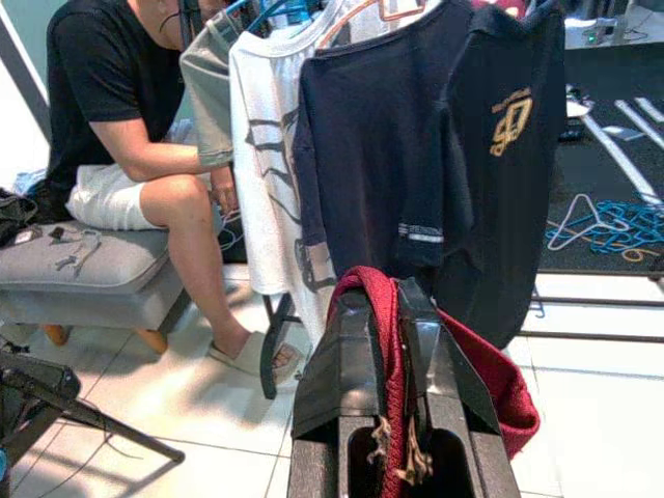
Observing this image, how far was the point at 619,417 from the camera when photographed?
2.822 feet

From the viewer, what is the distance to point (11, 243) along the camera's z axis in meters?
0.97

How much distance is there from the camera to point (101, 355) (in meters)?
1.13

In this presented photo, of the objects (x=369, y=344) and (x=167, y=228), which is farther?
(x=167, y=228)

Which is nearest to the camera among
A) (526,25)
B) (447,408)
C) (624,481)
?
(447,408)

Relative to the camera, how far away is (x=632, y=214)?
1.37 meters

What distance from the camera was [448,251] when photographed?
54.9 centimetres

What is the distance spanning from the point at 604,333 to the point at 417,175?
2.752ft

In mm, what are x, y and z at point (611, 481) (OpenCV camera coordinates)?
(515, 447, 772)

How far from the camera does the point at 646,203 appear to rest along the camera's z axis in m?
1.40

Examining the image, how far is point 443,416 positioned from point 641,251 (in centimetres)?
146.7

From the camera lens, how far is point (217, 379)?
1.04 metres

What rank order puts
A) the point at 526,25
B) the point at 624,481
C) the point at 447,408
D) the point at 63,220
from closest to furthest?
the point at 447,408, the point at 526,25, the point at 624,481, the point at 63,220

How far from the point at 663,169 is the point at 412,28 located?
5.014 ft

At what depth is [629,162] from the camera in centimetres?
164.2

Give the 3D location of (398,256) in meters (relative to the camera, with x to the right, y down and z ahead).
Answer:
(0.085, 0.020, 0.542)

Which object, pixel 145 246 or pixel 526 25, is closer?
pixel 526 25

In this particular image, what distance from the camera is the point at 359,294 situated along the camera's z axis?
3.52 inches

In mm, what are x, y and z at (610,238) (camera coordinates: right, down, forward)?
(858, -10, 1287)

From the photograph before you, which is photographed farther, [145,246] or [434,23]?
[145,246]

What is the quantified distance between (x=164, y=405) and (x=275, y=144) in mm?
743

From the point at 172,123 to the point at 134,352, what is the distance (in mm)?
621

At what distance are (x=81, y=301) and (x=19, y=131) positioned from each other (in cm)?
66.8
